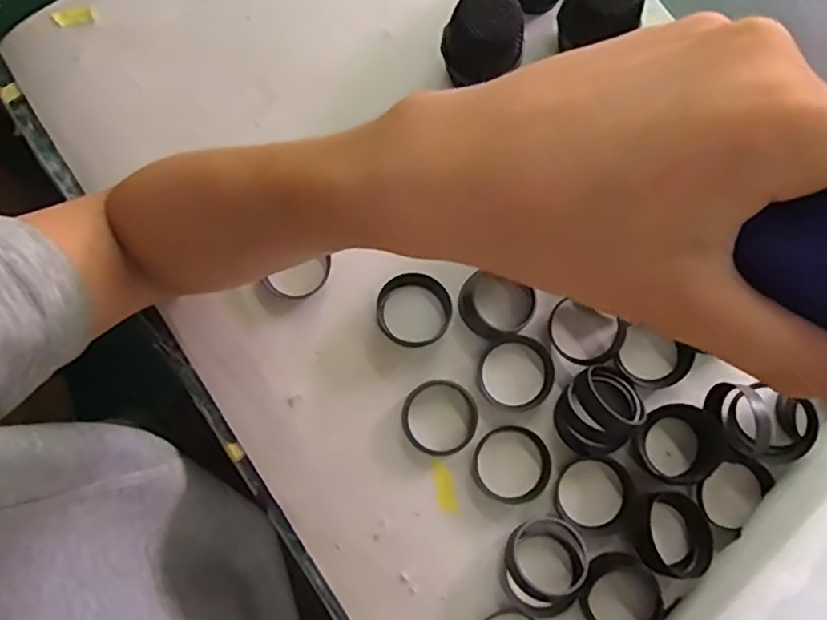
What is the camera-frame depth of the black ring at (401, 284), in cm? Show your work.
Opposite edges: (375, 310), (452, 310)
Physical size across the view ≈ 4.6 cm
Apparent size = 452 - 375 = 77 px
Focal length ≈ 630 px
Distance from the camera = focal length × physical size / apparent size = 630 × 4.6 / 77 = 37.6 cm
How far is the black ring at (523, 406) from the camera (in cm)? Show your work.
Opposite edges: (477, 372), (555, 372)
Physical size across the view ≈ 4.6 cm
Apparent size = 555 - 477 = 78 px
Distance from the camera = focal length × physical size / apparent size = 630 × 4.6 / 78 = 37.2 cm
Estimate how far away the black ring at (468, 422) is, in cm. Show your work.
Opposite edges: (401, 417), (478, 417)
Physical size across the view ≈ 4.5 cm
Apparent size = 478 - 401 = 77 px
Distance from the camera = focal length × physical size / apparent size = 630 × 4.5 / 77 = 36.8 cm
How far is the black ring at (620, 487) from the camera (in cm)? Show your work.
Opposite edges: (553, 494), (634, 494)
Physical size across the view ≈ 4.6 cm
Apparent size = 634 - 553 = 81 px
Distance from the camera = focal length × physical size / apparent size = 630 × 4.6 / 81 = 35.8 cm
